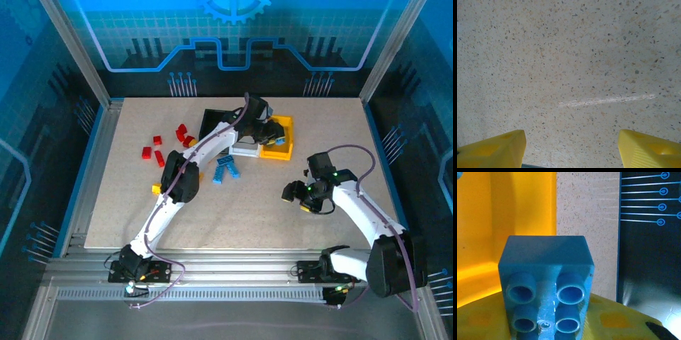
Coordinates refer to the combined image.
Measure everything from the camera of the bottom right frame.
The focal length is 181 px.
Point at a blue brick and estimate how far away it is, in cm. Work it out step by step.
Position in the image: (544, 258)
Edge pixels: (502, 290), (590, 290)
Apparent size = 590 - 502 = 88 px
True size ≈ 3.2 cm
Distance from the camera = focal length · true size / apparent size = 181 · 3.2 / 88 = 6.6 cm
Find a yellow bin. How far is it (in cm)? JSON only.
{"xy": [521, 180], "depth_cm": 14.9}
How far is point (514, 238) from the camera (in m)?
0.075
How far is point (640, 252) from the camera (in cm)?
48.5
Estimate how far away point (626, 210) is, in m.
0.484
